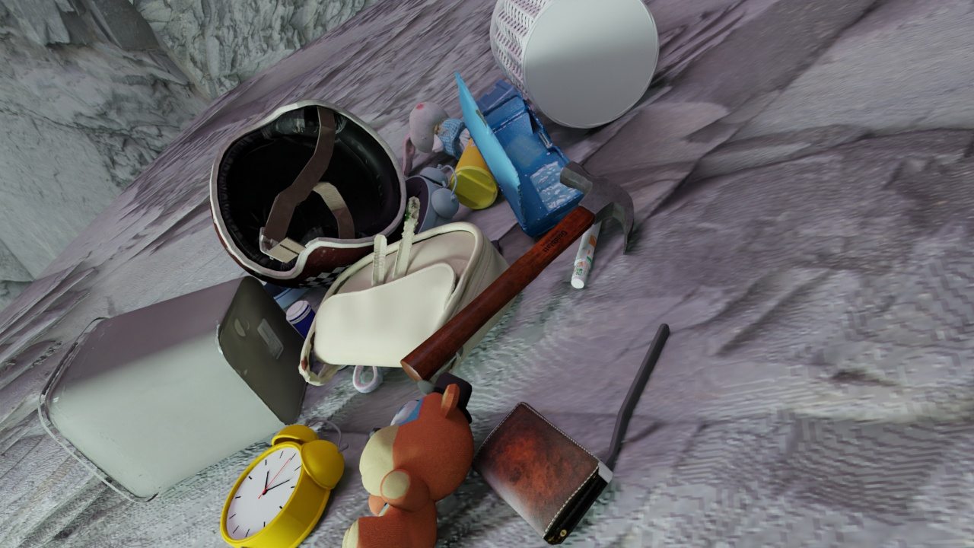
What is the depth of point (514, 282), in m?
0.672
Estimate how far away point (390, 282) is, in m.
0.690
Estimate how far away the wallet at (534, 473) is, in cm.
54.6
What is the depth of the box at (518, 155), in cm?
85.2
